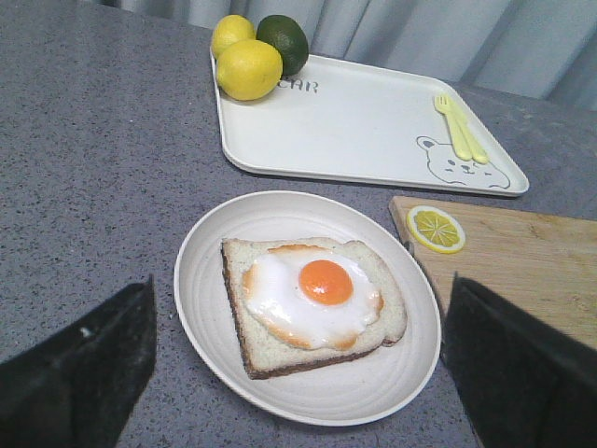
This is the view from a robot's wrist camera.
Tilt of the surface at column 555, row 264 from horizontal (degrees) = 1
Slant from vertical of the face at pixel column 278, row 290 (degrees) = 84
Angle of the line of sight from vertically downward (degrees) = 48
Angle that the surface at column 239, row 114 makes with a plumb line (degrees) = 88
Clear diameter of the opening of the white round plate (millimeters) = 189
